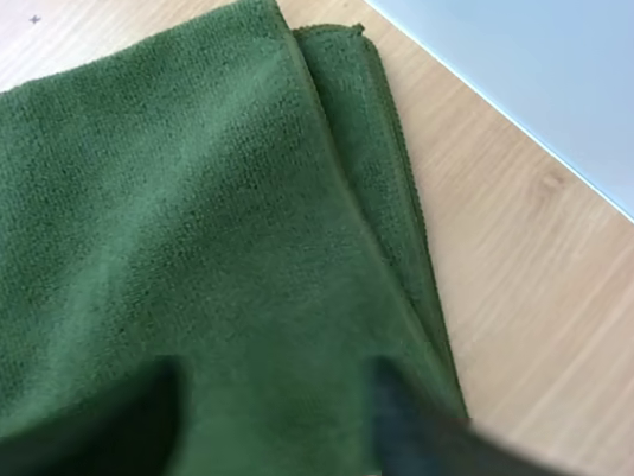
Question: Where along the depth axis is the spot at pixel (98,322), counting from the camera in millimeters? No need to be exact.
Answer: About 176 mm

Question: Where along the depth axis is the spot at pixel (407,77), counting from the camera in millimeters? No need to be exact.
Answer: About 206 mm

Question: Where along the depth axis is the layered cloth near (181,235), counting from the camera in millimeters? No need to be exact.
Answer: About 178 mm

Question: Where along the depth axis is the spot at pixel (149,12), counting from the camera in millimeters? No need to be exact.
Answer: About 224 mm

